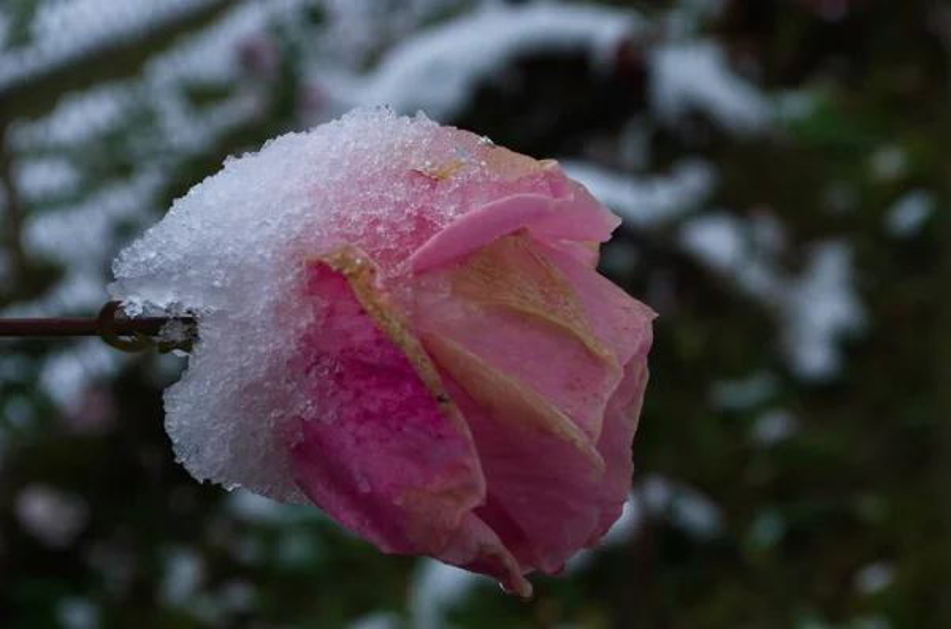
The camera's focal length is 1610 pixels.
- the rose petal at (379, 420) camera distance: 18 cm
